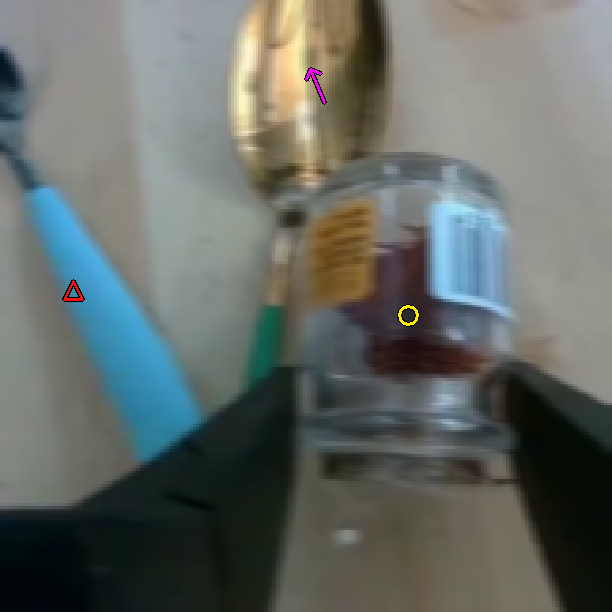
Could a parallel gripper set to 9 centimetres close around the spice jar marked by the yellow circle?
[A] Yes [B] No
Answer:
A
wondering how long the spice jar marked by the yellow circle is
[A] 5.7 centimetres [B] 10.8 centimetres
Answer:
A
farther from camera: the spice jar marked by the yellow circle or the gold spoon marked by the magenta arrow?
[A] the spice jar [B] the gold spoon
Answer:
B
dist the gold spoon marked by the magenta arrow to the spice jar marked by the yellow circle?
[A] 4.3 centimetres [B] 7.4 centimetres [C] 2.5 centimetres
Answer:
B
